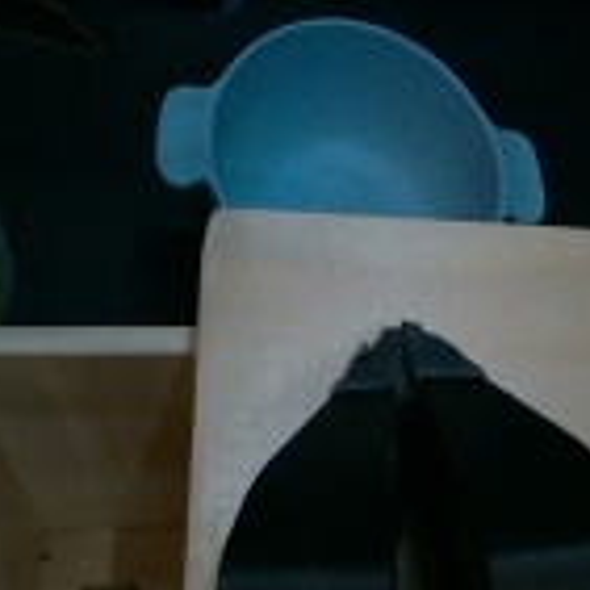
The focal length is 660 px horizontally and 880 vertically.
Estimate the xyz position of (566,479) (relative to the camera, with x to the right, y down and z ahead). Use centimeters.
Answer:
(3.5, 1.8, 8.2)

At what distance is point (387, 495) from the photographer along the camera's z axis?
0.084 meters

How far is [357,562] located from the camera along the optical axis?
0.242 feet

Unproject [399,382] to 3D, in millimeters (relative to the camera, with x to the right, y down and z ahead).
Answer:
(19, 12, 116)

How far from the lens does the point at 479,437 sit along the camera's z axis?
94mm

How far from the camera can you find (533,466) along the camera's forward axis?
85 mm

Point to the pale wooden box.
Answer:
(566, 349)

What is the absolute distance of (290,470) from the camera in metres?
0.090

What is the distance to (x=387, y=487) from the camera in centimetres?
8.6

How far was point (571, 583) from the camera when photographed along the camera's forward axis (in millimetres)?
69

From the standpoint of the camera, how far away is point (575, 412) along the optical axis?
15.1 centimetres
